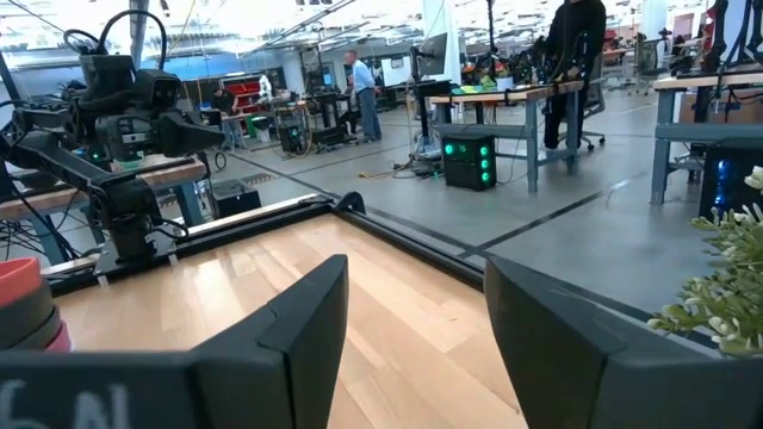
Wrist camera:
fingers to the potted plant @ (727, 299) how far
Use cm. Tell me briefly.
15.3 cm in a straight line.
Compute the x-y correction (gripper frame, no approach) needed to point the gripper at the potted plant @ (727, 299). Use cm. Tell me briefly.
Move the gripper 14.1 cm right and 3.8 cm down.
